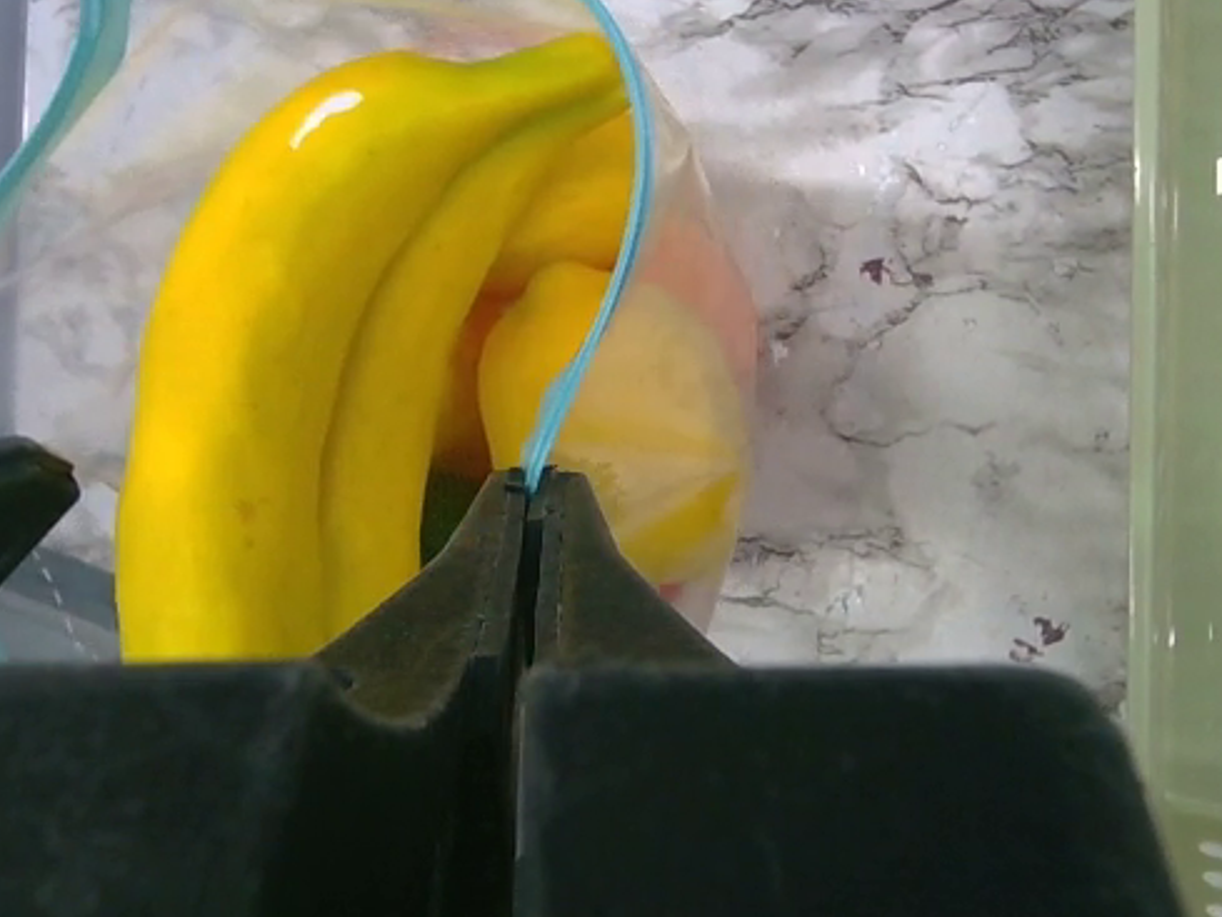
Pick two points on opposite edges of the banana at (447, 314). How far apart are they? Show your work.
Real span ≈ 10.1 cm
Edge pixels: (325, 586), (535, 121)
Span in pixels = √((535 − 325)² + (586 − 121)²) = 510 px
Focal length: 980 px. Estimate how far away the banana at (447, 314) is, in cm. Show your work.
Distance from the camera = focal length × real span / span in pixels = 980 × 10.1 / 510 = 19.4 cm
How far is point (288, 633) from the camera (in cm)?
17.1
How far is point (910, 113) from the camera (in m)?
0.34
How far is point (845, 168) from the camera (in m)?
0.35
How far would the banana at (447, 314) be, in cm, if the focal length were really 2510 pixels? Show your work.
Distance from the camera = focal length × real span / span in pixels = 2510 × 10.1 / 510 = 49.7 cm
